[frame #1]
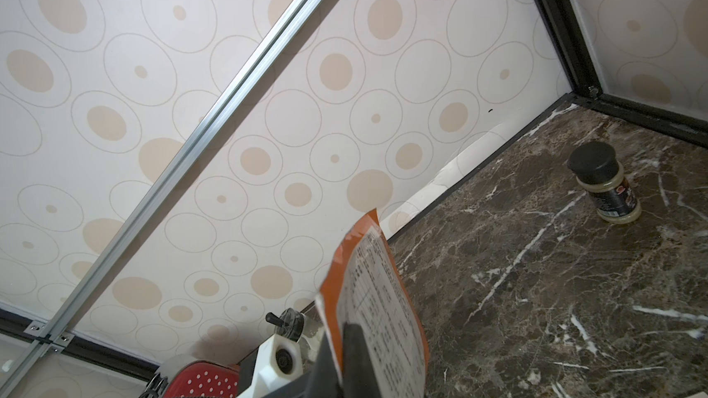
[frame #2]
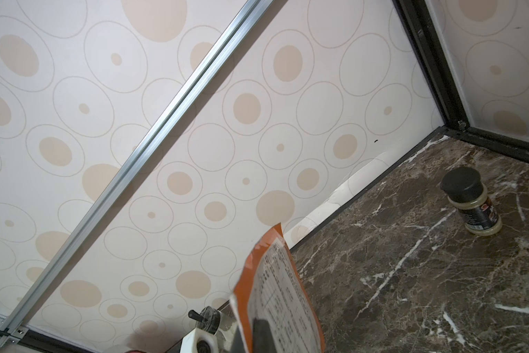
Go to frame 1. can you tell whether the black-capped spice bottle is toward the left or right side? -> right
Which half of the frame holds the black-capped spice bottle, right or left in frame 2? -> right
